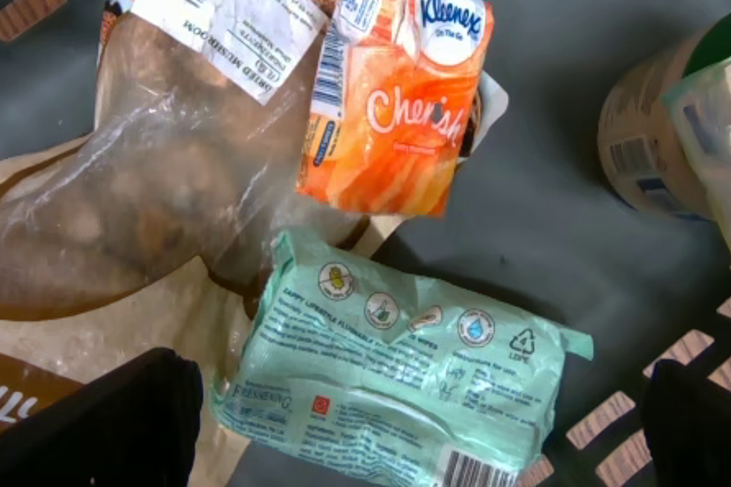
> Give the lateral move that would center the gripper on the green wipes pack at pixel column 394, row 386. I need it in millimetres.
Left 7 mm
> I need the distance from the fingertips to the orange Kleenex pack at pixel column 408, row 35. I need it in millimetres.
101 mm
> How much more forward travel do the fingers need to be level with the green wipes pack at pixel column 394, row 386? I need it in millimetres.
61 mm
